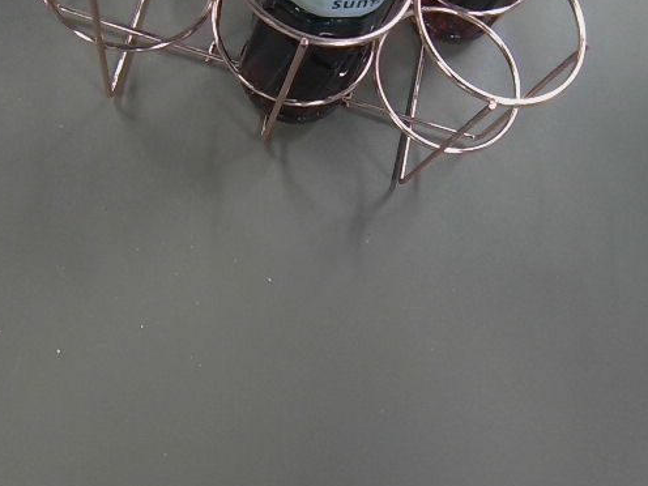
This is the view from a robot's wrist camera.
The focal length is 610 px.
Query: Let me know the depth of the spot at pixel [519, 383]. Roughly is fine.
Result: The camera is 0.37 m from the spot at pixel [519, 383].
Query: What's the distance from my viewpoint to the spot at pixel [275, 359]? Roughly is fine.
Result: 0.34 m.
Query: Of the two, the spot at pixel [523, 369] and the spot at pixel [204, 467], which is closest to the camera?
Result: The spot at pixel [204, 467], it seems.
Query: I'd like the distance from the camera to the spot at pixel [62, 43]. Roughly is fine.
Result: About 0.34 m.
